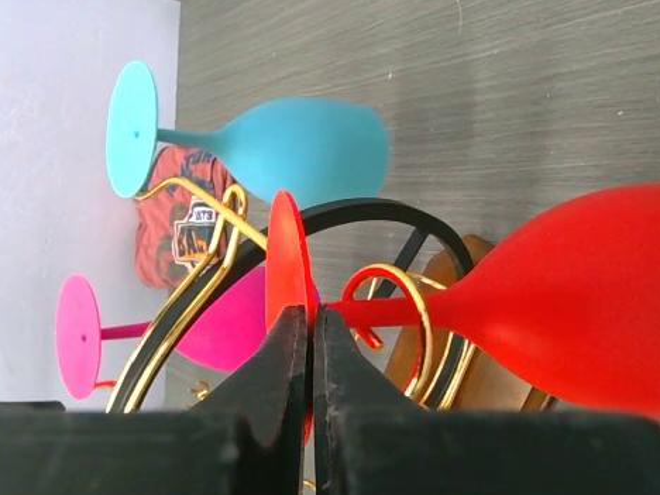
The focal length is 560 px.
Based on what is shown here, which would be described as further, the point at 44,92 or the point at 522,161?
the point at 44,92

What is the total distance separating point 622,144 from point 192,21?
0.669 m

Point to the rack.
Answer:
[370, 285]

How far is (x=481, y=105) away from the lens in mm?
435

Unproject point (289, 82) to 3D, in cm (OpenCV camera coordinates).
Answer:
(-4.6, -18.8, 63.3)

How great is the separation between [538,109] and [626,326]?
28.3cm

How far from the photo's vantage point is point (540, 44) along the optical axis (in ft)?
1.306

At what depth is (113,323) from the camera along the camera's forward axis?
0.897 m

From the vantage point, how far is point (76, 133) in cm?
83.1

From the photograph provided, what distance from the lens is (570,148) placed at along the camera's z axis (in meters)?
0.381

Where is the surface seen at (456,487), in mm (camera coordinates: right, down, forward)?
(7, 14, 32)

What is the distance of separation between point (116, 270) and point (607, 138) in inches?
29.64

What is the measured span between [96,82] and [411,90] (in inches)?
22.29

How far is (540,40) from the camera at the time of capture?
0.398 metres

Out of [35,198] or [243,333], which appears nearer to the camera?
[243,333]

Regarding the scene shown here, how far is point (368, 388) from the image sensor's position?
8.9 cm

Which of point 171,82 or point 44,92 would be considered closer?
point 44,92

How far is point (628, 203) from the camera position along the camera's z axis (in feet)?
0.564
